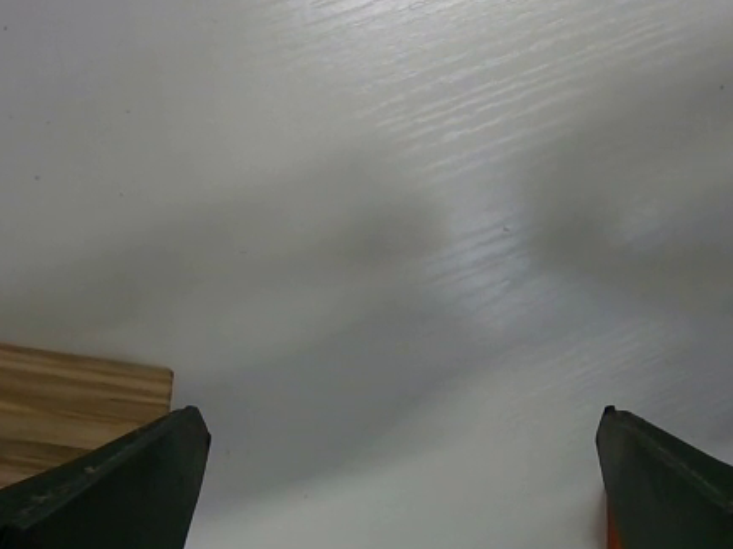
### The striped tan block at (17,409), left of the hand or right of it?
left

